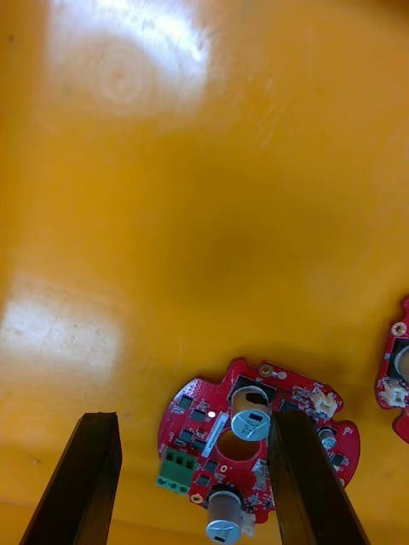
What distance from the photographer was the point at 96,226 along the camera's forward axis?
12.2 centimetres

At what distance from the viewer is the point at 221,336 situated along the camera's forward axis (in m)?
0.14

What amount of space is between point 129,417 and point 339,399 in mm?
94

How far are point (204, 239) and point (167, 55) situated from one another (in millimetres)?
61

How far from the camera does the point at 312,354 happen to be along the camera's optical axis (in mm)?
145

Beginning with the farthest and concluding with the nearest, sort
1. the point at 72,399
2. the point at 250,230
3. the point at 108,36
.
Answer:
the point at 72,399, the point at 250,230, the point at 108,36

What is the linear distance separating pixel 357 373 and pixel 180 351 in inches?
3.17

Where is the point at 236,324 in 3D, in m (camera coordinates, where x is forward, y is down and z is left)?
(0.139, 0.025, -0.017)

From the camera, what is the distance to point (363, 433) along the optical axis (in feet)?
0.54

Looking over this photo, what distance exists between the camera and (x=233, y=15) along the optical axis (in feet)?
0.33

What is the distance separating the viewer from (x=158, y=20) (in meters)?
0.10

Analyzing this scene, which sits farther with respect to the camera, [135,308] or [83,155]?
[135,308]

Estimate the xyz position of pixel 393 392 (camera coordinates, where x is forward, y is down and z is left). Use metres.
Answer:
(0.132, 0.051, -0.078)

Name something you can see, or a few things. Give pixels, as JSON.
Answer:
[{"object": "round red circuit board", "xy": [246, 442]}]

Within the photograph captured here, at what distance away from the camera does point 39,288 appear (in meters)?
0.13

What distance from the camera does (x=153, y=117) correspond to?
11.0 cm

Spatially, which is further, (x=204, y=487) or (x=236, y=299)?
(x=204, y=487)

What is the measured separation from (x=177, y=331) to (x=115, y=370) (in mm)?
33
